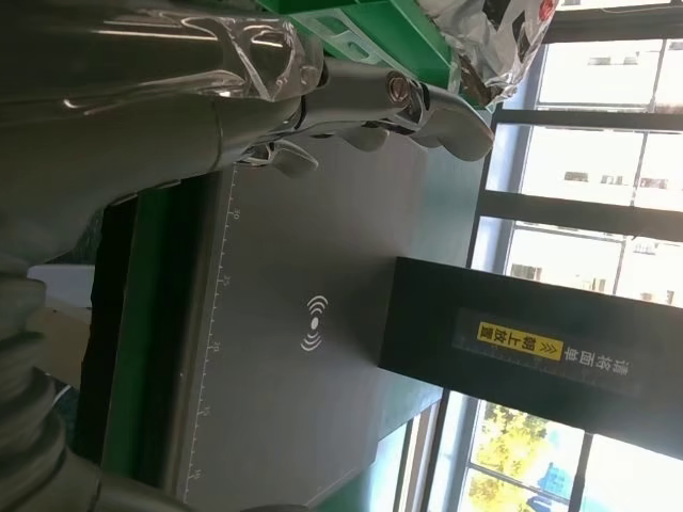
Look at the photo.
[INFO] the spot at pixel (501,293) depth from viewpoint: 49.4 cm
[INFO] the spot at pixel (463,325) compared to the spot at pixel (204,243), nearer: The spot at pixel (204,243)
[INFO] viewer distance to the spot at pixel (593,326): 45.0 cm
